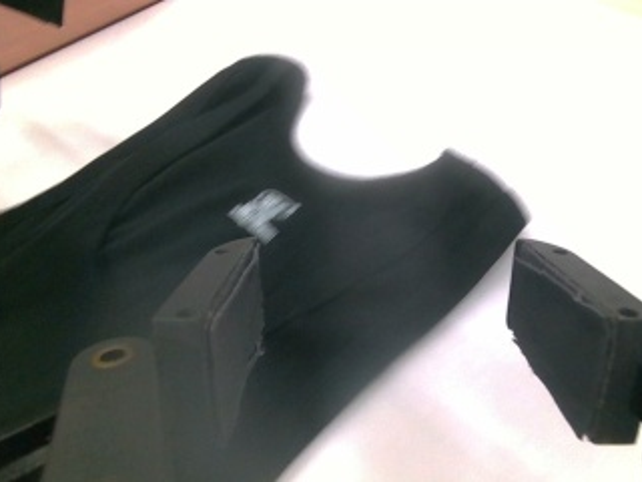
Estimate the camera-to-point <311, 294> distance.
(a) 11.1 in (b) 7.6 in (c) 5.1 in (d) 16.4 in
b
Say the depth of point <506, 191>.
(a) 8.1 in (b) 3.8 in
a
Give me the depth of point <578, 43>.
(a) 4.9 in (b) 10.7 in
b
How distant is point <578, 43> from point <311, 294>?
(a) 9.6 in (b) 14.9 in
a
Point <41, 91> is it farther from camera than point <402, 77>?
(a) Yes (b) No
a
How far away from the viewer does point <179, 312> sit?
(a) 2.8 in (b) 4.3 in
a
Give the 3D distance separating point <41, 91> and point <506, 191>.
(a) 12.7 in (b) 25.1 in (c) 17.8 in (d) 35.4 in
a
